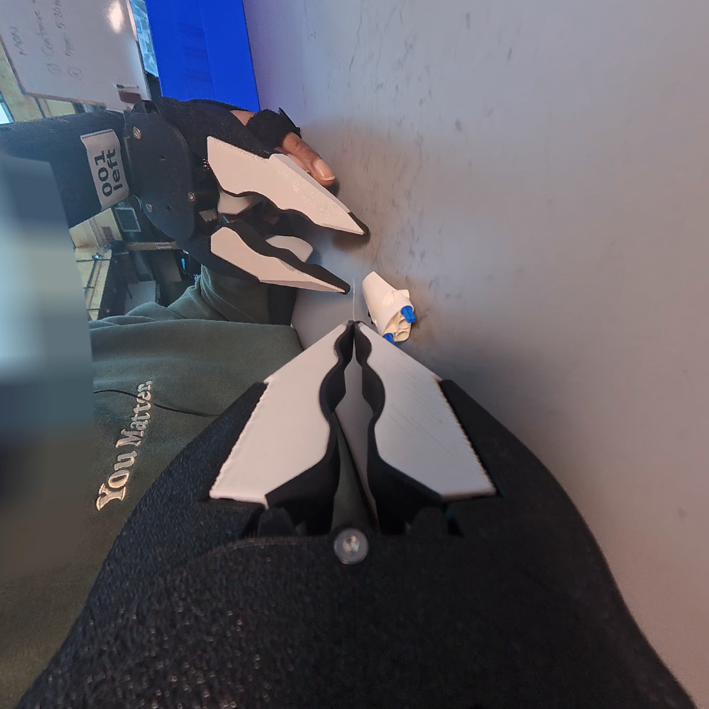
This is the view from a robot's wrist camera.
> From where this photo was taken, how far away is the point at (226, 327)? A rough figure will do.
0.34 m
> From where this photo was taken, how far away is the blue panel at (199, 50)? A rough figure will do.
0.33 m
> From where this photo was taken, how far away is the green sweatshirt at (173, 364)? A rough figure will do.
0.29 m
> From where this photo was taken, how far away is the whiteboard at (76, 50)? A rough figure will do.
1.59 m
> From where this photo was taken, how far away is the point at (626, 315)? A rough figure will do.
0.07 m
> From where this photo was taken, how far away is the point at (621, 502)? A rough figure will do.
0.08 m
